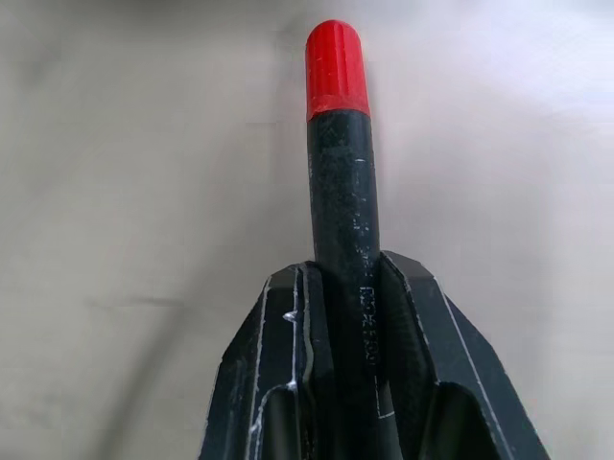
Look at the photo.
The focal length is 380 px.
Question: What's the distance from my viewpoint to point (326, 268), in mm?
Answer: 86

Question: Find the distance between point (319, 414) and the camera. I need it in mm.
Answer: 71

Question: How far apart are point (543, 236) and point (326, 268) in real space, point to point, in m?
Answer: 0.066

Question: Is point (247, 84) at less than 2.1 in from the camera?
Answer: No.

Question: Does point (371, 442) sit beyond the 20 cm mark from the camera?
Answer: No.

